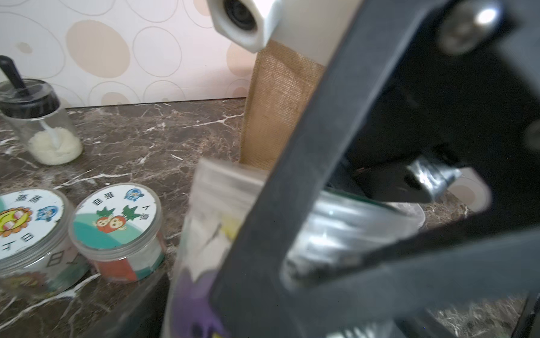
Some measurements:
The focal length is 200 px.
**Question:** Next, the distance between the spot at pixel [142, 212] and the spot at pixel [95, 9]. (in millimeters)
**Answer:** 411 mm.

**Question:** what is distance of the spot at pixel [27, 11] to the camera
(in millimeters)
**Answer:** 342 mm.

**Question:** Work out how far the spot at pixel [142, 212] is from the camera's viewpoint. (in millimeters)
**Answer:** 228 mm.

